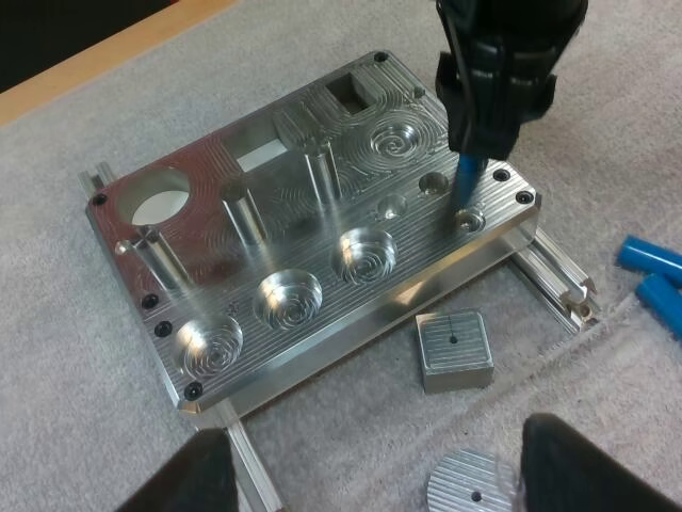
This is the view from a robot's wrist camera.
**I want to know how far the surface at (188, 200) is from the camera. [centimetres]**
Estimated at 43 centimetres.

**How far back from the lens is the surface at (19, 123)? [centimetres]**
Depth: 57 centimetres.

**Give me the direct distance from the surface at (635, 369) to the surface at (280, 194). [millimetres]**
Around 241 millimetres, point to point.

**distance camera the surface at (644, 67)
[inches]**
The depth is 20 inches.

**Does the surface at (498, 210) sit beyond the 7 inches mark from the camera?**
Yes

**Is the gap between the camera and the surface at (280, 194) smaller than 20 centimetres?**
No

